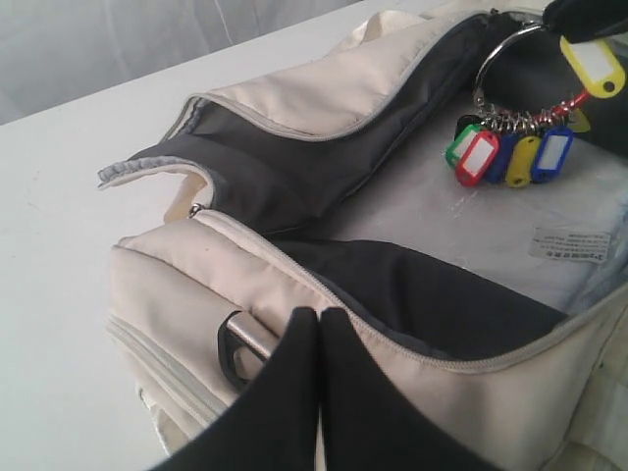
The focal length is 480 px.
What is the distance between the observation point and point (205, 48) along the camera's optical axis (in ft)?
2.389

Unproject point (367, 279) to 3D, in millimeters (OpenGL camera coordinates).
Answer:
(31, -37, -271)

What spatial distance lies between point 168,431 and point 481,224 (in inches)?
10.90

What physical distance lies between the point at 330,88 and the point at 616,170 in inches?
9.78

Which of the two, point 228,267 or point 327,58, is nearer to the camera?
point 228,267

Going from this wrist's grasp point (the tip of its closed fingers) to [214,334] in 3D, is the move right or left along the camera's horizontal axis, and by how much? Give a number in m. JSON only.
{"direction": "left", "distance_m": 0.052}

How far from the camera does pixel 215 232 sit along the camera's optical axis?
0.879 feet

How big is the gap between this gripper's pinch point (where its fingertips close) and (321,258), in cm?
17.1

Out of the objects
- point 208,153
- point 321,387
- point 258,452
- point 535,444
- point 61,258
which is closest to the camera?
point 258,452

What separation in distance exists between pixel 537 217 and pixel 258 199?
0.697 feet

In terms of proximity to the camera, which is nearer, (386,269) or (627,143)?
(386,269)

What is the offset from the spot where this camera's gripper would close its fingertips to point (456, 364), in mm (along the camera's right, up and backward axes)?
(62, -35, -96)

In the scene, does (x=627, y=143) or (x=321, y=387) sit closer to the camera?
(x=321, y=387)

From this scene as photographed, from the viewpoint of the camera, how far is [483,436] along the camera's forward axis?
209 millimetres

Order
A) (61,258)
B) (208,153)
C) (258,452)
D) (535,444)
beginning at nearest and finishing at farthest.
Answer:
(258,452) < (535,444) < (208,153) < (61,258)

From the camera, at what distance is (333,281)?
0.873ft

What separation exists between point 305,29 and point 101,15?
0.265 meters

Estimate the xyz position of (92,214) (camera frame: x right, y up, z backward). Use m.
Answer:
(-0.237, -0.001, -0.526)

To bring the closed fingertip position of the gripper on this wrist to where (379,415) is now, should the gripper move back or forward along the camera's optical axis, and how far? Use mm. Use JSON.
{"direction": "back", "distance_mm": 47}

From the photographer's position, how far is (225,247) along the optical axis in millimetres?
262

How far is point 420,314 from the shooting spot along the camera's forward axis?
258mm

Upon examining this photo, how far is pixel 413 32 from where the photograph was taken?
422 millimetres

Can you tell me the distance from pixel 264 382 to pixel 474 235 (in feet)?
1.045

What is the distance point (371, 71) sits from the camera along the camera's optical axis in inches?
16.54

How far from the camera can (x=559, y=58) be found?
0.418 meters

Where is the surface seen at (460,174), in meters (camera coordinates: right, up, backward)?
(0.122, 0.033, -0.400)

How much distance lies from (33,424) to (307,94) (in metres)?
0.363
